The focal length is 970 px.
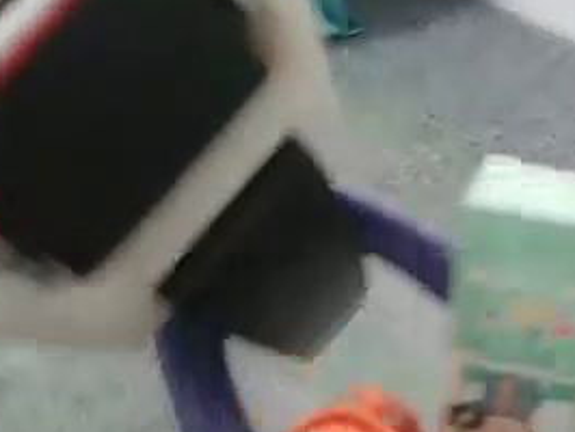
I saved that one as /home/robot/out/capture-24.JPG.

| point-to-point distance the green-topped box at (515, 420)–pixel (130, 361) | 0.288 m. |
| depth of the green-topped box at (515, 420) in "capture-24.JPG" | 0.107 m. |
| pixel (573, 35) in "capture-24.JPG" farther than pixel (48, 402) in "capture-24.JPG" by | 0.183 m. |
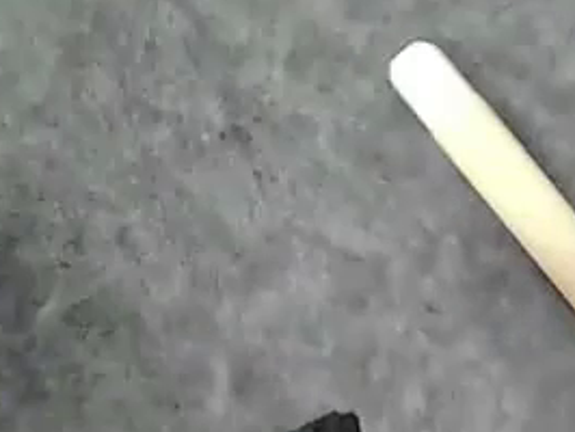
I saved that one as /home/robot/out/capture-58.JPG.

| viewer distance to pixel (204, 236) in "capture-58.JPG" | 0.194 m. |
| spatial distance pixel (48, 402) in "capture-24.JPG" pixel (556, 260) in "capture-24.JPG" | 0.301 m. |
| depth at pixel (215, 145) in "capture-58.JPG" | 0.194 m. |
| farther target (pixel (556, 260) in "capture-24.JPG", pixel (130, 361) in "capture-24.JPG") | Pixel (130, 361) in "capture-24.JPG". |
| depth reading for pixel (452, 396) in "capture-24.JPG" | 0.108 m. |
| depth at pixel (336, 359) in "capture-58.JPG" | 0.193 m. |
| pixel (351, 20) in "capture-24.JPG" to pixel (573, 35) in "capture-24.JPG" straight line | 0.130 m. |
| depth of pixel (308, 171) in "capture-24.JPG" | 0.153 m. |
